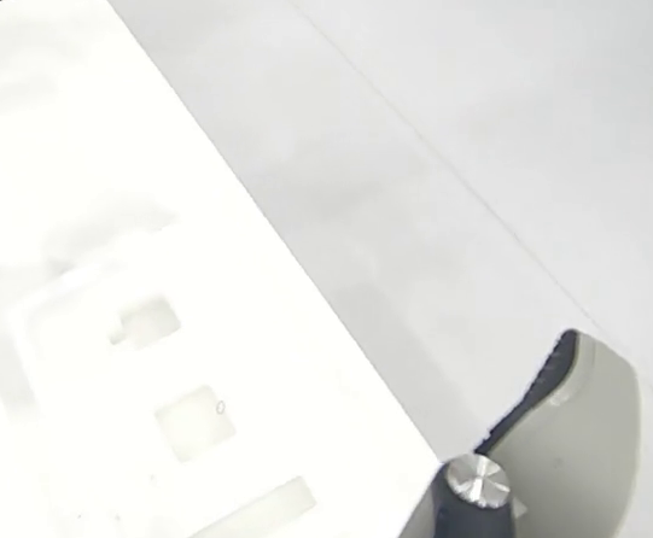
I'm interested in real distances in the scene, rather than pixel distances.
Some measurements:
the point at column 30, row 57 → the point at column 611, row 329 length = 1.1 meters
the point at column 217, row 92 z-depth = 1.4 meters
the point at column 30, row 57 distance to camera = 0.6 meters
the point at column 111, row 533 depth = 0.4 meters
closer to viewer the point at column 601, row 320 vs the point at column 502, row 22 = the point at column 601, row 320
